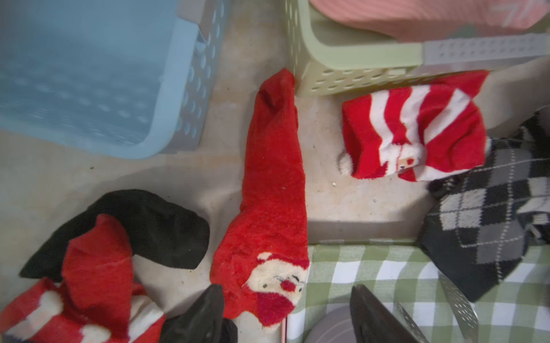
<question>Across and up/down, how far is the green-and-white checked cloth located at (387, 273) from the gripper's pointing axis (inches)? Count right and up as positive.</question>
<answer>(4.0, -2.7)</answer>
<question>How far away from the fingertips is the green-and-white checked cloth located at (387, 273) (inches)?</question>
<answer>5.5</answer>
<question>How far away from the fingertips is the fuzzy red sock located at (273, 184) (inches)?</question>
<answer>2.9</answer>
